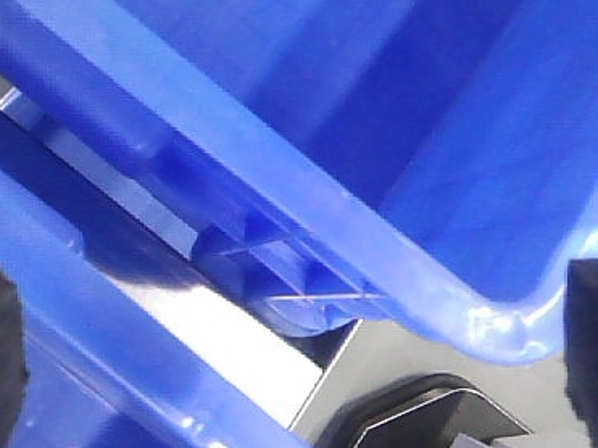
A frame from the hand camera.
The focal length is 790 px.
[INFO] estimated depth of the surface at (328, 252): 19.4 cm
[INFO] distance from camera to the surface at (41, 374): 31.5 cm
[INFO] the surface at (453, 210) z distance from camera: 28.9 cm
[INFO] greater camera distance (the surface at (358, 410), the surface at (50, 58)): the surface at (358, 410)
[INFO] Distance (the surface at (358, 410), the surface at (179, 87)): 98.4 cm
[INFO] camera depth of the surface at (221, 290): 32.6 cm
